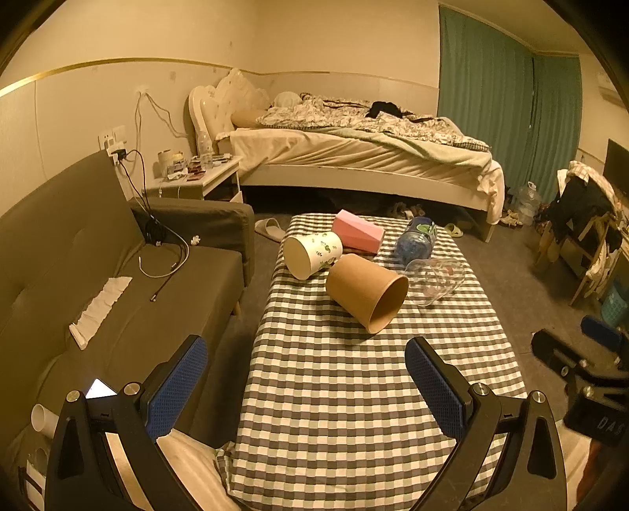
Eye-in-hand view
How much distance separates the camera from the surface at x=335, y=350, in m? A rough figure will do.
0.30 m
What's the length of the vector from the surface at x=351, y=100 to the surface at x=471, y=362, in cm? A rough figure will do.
247 cm
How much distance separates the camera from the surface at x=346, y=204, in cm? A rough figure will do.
175 cm
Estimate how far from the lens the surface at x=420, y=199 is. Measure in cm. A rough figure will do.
163 cm
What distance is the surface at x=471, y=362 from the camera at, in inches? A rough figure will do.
11 in
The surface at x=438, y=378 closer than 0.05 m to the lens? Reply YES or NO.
NO
